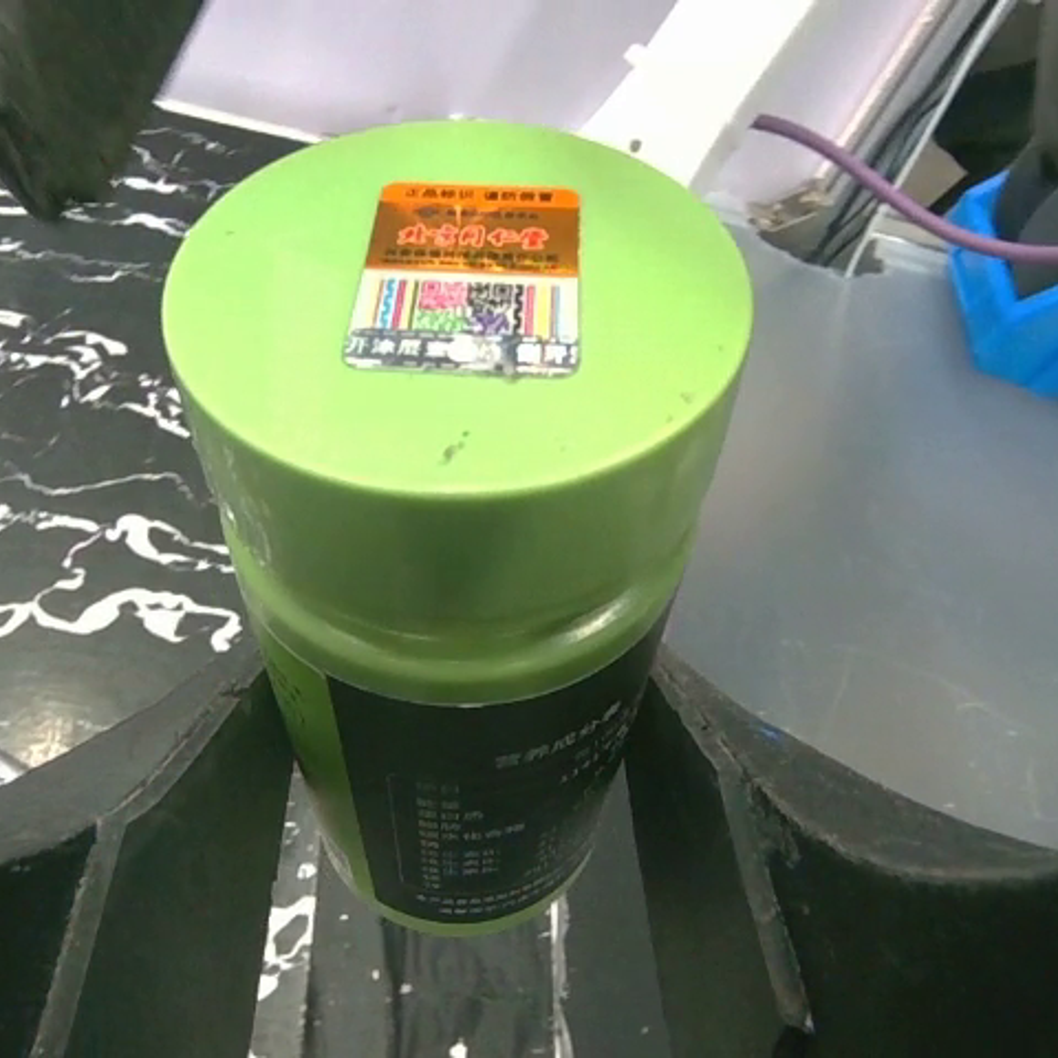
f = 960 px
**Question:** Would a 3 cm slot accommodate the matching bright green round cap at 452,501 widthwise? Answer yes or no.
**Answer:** No.

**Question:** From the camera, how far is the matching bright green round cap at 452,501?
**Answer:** Maybe 6.5 cm.

